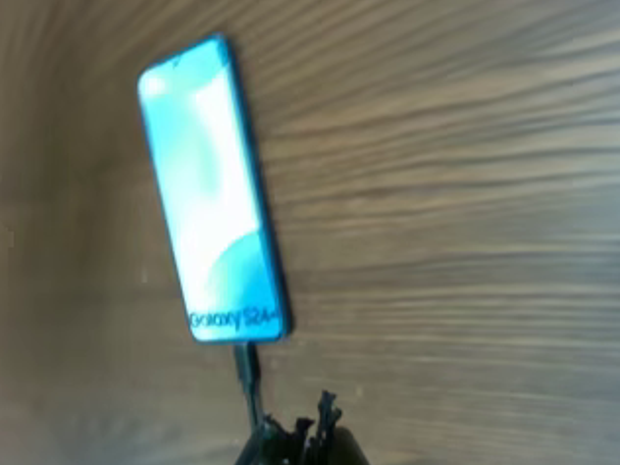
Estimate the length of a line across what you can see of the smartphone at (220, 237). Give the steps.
Physical size ≈ 15.8 cm
Edge pixels: (180, 53), (243, 340)
Size in pixels = √((243 - 180)² + (340 - 53)²) = 294 px
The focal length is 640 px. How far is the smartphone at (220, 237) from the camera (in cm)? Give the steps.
Distance = focal length · physical size / size in pixels = 640 · 15.8 / 294 = 34.4 cm
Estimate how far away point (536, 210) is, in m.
0.246
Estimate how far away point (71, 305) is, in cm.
46.4
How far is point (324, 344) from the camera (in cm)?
32.1
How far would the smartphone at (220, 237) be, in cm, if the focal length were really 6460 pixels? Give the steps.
Distance = focal length · physical size / size in pixels = 6460 · 15.8 / 294 = 347.2 cm
